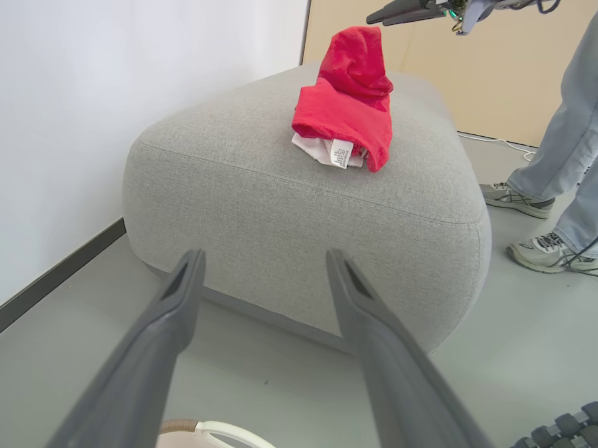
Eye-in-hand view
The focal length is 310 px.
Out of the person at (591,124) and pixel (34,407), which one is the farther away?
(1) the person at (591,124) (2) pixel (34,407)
(1) the person at (591,124)
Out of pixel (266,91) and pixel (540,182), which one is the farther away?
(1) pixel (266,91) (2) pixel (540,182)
(2) pixel (540,182)
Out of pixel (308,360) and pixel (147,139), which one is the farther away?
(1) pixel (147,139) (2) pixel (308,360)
(2) pixel (308,360)
